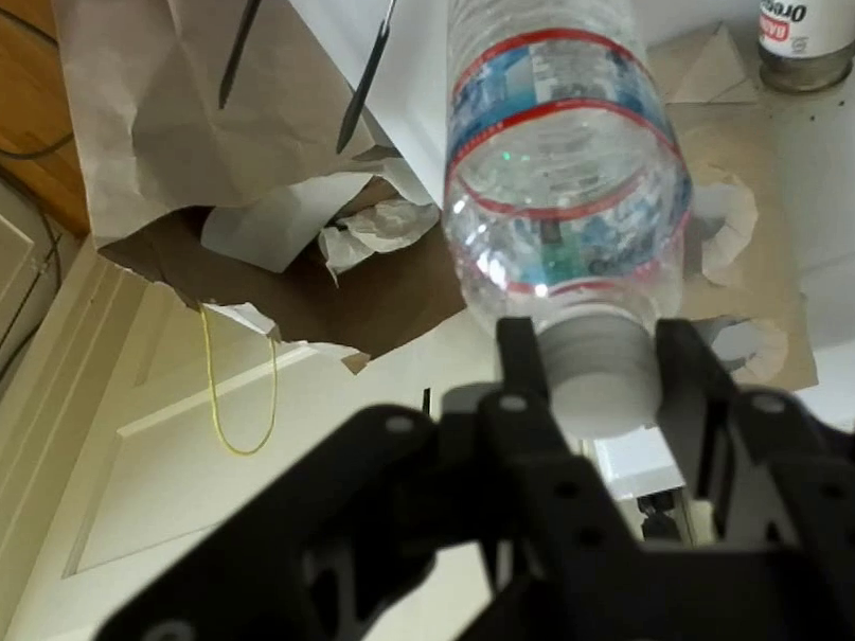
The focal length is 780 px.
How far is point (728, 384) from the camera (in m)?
0.136
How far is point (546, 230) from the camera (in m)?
0.180
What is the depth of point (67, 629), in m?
1.119
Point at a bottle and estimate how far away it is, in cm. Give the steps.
Location: (565, 168)
Endpoints: (447, 169), (686, 173)
Apparent span = sqrt((686 - 447)^2 + (173 - 169)^2) = 239 px
Physical span ≈ 6.0 cm
Depth = focal length * physical span / apparent span = 780 * 6.0 / 239 = 19.6 cm
